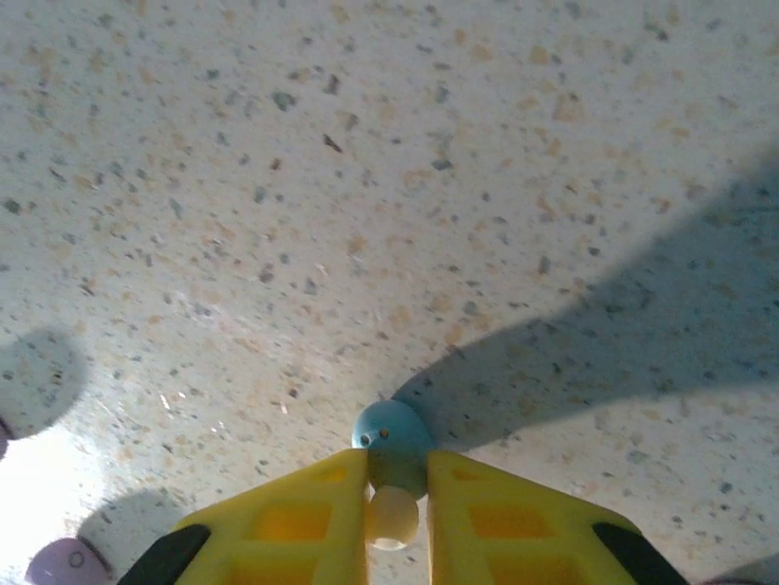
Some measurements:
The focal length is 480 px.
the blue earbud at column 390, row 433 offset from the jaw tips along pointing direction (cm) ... 0.6
